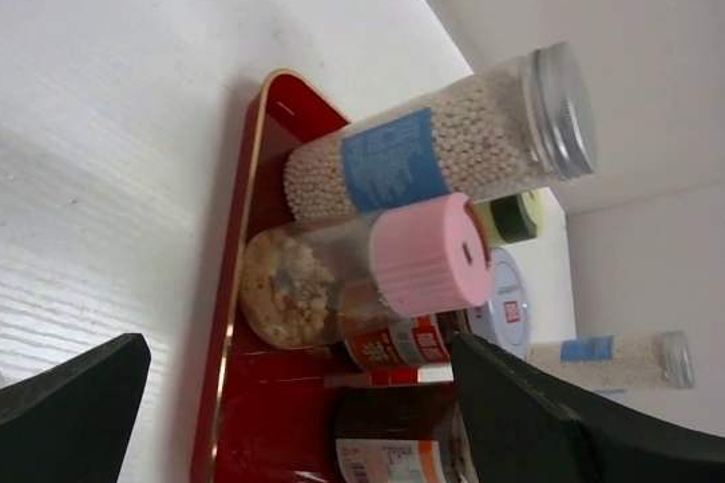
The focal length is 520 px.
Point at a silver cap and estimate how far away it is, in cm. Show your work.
Position in the image: (562, 115)
Endpoints: (549, 47), (574, 177)
Size in the image = √((574 − 549)² + (177 − 47)²) = 132 px
Real size ≈ 5.4 cm
Distance from the camera = focal length × real size / size in the image = 520 × 5.4 / 132 = 21.3 cm
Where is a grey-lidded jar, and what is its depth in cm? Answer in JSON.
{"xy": [508, 131], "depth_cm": 21.8}
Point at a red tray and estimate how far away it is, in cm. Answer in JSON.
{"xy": [265, 479], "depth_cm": 25.0}
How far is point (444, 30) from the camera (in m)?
0.551
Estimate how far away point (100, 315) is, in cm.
19.8
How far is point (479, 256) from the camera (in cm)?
21.6
